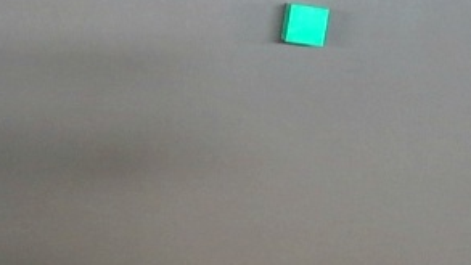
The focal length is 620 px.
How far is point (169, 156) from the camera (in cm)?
63.0
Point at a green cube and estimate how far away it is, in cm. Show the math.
Position in the image: (306, 20)
Edges: (283, 21), (327, 28)
Apparent size = sqrt((327 - 283)^2 + (28 - 21)^2) = 45 px
True size: about 4.1 cm
Distance = focal length * true size / apparent size = 620 * 4.1 / 45 = 56.5 cm
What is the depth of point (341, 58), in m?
0.614
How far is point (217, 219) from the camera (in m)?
0.644
